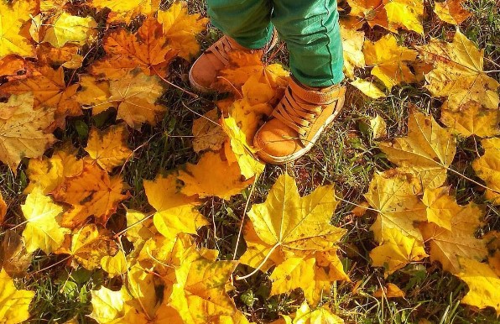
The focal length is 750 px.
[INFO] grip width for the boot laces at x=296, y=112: 5.3 cm
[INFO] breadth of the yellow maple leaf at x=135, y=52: 11.2 cm
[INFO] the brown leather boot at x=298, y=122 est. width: 7.0 cm
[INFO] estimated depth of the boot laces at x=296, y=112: 99.6 cm
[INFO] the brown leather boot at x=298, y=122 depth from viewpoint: 100.4 cm
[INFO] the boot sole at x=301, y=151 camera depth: 102.3 cm
